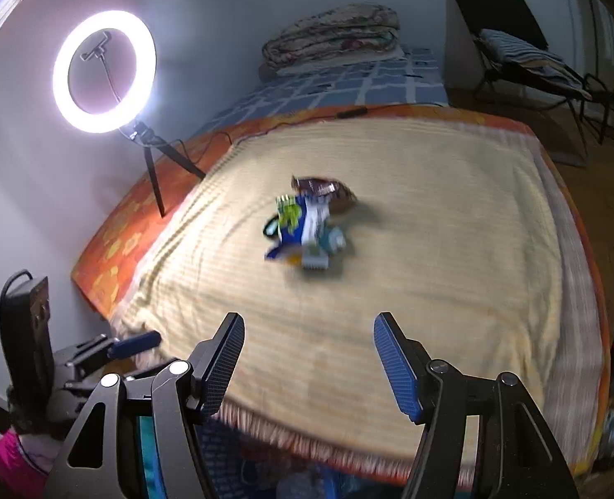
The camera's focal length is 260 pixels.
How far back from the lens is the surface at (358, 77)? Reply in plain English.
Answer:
Maybe 31.5 inches.
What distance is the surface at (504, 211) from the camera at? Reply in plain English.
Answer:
I'd say 9.1 inches.
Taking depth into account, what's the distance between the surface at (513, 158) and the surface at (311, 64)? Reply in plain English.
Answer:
~45.9 inches
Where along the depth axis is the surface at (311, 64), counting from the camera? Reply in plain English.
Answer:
41.8 inches.
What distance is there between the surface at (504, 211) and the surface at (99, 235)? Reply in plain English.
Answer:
Straight line: 38.3 inches.
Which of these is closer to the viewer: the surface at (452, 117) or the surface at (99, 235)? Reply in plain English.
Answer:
That's the surface at (452, 117).
